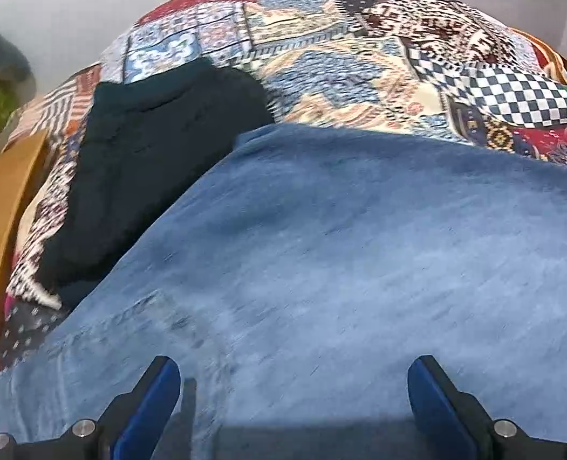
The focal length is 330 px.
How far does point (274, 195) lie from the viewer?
0.574 ft

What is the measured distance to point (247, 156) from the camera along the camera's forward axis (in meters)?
0.183

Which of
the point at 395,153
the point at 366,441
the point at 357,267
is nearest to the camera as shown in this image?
the point at 366,441

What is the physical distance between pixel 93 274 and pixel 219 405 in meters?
0.199

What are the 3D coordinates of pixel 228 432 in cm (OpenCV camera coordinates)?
(-2.2, 7.6, 10.7)

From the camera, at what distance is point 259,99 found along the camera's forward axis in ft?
0.794

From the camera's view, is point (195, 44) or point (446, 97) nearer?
point (446, 97)

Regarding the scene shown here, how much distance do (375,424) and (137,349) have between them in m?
0.118

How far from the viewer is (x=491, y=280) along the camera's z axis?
0.133 metres

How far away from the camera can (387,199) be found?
0.563 feet

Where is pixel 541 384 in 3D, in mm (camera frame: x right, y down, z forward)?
(102, 57, 90)

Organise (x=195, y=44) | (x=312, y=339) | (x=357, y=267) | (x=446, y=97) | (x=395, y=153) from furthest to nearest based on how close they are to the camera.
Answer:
(x=195, y=44) → (x=446, y=97) → (x=395, y=153) → (x=357, y=267) → (x=312, y=339)

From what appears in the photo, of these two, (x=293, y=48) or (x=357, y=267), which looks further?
(x=293, y=48)

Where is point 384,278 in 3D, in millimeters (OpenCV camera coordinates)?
(46, 21, 143)

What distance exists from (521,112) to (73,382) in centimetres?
52.2

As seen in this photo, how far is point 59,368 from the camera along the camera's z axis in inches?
6.19

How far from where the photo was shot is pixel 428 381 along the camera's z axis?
0.281 feet

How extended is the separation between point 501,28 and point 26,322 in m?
0.747

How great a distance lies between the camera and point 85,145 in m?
0.317

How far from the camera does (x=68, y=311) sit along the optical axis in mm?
257

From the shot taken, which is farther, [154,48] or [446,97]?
[154,48]

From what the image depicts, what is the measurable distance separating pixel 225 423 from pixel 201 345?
0.038m

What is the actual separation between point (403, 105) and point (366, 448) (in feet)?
0.907
